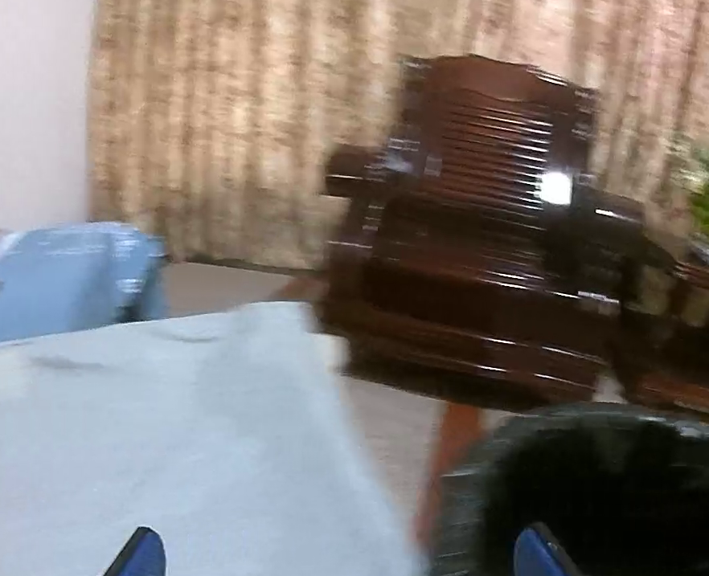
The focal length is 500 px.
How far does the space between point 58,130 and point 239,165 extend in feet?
3.028

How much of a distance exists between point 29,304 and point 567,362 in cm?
115.5

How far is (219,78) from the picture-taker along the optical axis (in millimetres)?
2000

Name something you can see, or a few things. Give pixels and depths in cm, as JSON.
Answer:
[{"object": "tabletop", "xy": [219, 459], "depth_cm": 29.6}]

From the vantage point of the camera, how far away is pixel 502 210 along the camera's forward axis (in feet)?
5.412

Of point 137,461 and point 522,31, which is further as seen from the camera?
point 522,31

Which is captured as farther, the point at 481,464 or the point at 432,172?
the point at 432,172

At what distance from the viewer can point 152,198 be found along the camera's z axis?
2.223 meters

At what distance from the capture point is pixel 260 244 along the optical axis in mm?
2207

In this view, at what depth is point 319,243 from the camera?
2.159 metres

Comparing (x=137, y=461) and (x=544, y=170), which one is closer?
(x=137, y=461)

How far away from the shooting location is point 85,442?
0.297m

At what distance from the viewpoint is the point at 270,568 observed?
221 mm

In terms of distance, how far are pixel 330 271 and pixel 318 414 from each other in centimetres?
99.3

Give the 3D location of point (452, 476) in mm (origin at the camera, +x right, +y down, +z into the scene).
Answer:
(58, 107, 266)

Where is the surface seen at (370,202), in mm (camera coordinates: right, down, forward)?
(44, -230, 1313)

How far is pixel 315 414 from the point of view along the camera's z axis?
312 mm

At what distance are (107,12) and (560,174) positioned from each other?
2.195 meters
